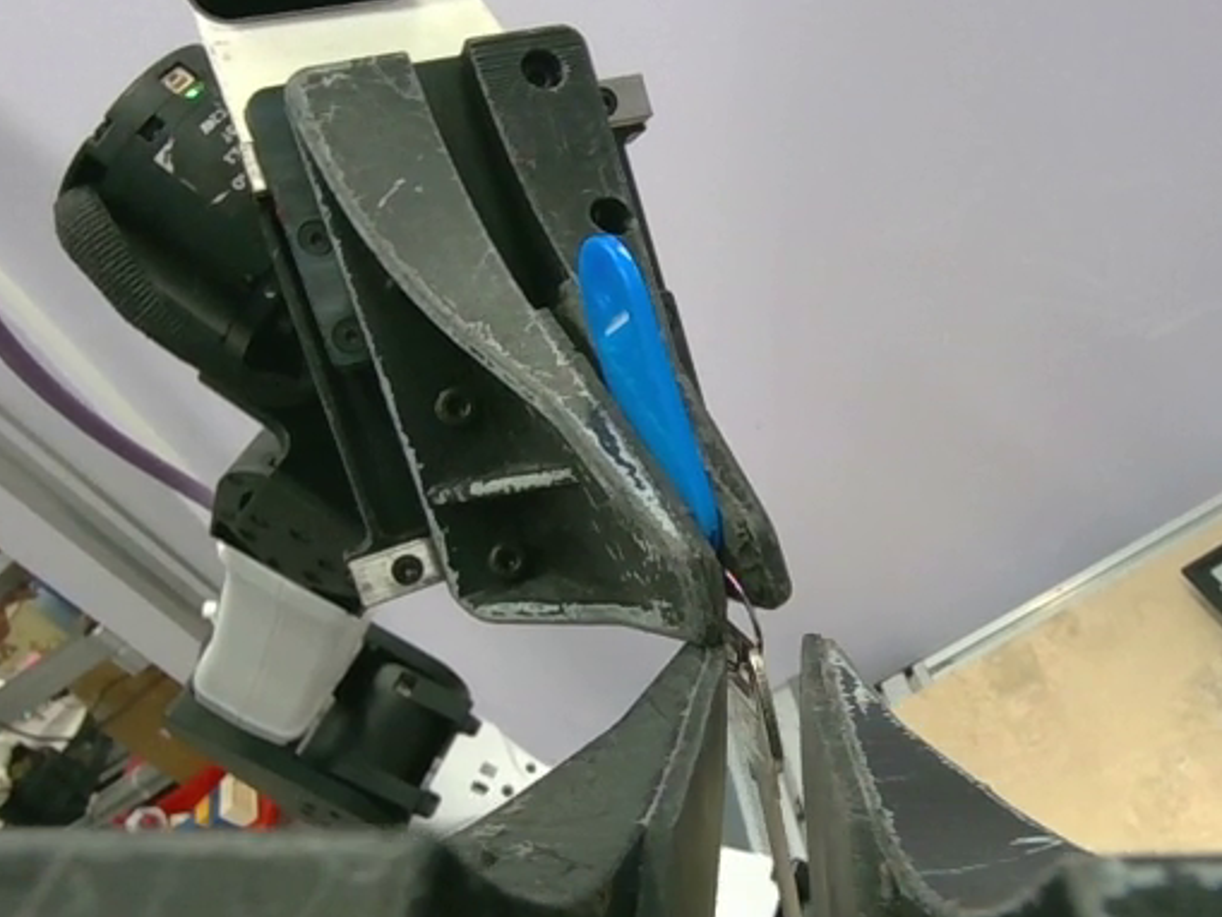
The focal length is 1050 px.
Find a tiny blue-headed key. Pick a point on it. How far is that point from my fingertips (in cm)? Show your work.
Where the fingertips would meet: pixel (752, 715), depth ≈ 14.8 cm
Tiny blue-headed key: pixel (630, 342), depth ≈ 14.7 cm
Forward = object depth - fingertip depth = 14.7 - 14.8 = -0.1 cm
Right of the fingertips ≈ -1.7 cm
Down from the fingertips ≈ -5.3 cm
Straight-line distance = sqrt(forward^2 + right^2 + down^2) = sqrt((-0.1)^2 + (-1.7)^2 + (-5.3)^2) = 5.6 cm
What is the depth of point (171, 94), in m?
0.244
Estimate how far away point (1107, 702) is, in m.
0.736
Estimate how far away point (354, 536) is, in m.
0.322
